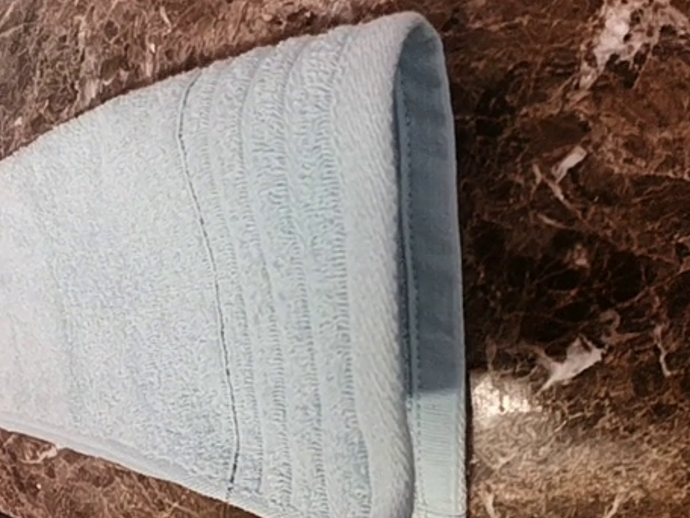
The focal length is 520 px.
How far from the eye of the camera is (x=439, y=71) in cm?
13.1

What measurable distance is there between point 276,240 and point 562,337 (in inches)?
3.35

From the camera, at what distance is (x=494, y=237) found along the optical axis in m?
0.139

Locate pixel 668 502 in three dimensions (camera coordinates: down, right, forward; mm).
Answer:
(72, 97, 122)

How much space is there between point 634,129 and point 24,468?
0.390 metres

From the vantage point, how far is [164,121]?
0.161 m

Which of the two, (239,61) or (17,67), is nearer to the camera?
(239,61)

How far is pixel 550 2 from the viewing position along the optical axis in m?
0.122

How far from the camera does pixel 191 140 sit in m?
0.156

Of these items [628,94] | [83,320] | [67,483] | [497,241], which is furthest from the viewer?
[67,483]

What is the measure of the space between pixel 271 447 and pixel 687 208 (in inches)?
5.89

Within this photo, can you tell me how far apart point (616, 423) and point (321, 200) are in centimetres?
10.3

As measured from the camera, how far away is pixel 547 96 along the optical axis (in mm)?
127

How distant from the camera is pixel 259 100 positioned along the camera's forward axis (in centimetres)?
13.8

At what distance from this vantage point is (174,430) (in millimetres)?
195

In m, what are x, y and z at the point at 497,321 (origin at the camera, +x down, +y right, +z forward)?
(0.018, 0.043, 0.141)

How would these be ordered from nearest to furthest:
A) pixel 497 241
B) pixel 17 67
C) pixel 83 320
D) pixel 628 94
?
1. pixel 628 94
2. pixel 497 241
3. pixel 83 320
4. pixel 17 67

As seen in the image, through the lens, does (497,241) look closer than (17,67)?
Yes

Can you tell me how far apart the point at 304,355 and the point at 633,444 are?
0.101 metres

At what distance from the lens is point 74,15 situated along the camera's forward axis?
207mm

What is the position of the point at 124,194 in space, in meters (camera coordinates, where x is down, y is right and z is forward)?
(-0.024, -0.081, 0.179)

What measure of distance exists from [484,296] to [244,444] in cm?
10.1

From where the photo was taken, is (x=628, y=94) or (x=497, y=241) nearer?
(x=628, y=94)
